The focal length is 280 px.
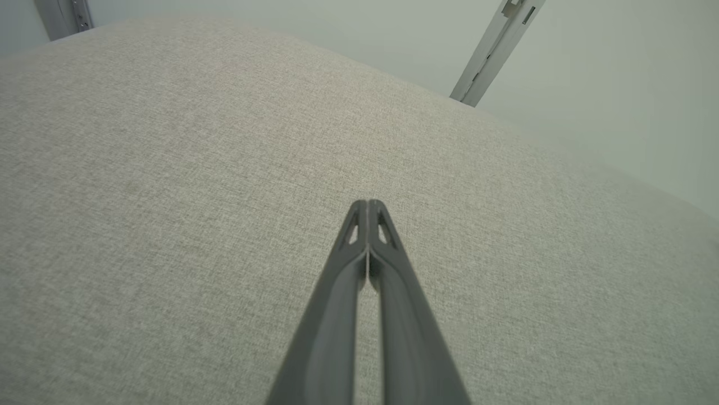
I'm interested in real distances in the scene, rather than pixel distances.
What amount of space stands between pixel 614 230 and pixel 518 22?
498 mm

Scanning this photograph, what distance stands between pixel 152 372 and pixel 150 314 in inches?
0.96

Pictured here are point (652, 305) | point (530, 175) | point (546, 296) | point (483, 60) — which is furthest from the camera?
point (483, 60)

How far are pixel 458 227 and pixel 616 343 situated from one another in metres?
0.13

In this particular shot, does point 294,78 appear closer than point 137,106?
No

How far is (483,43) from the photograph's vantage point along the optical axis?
60.2 centimetres

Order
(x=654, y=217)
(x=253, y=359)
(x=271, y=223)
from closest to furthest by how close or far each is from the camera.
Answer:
(x=253, y=359)
(x=271, y=223)
(x=654, y=217)

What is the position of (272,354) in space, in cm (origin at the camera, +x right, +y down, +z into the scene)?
(-4.2, 7.6, 12.5)

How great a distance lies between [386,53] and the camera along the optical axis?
2.096ft

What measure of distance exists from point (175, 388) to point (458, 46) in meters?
0.71

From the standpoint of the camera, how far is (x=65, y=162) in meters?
0.15

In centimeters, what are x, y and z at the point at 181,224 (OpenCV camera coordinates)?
(-10.0, 1.8, 14.9)

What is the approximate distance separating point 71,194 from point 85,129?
55mm

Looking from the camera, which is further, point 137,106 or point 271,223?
point 137,106

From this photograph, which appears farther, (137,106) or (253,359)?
(137,106)

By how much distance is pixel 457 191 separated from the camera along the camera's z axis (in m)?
0.24

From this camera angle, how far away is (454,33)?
0.59m

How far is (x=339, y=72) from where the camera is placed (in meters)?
0.33

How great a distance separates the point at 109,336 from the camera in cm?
10.9

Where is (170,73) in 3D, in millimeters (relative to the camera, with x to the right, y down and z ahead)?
(-168, -103, 234)

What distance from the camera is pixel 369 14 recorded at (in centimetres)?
59.2

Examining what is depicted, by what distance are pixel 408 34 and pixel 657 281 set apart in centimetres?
59.4

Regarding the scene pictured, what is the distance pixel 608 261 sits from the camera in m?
0.23
